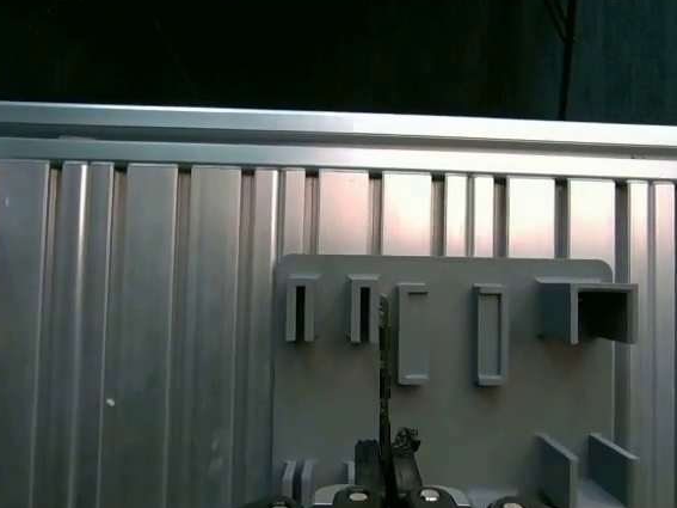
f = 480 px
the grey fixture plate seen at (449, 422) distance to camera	28.1 cm.
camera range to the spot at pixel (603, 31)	115.5 cm.
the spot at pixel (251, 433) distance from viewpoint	28.6 cm.
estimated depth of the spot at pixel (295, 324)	26.4 cm.
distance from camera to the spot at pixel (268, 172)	29.4 cm.
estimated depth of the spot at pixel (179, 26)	113.5 cm.
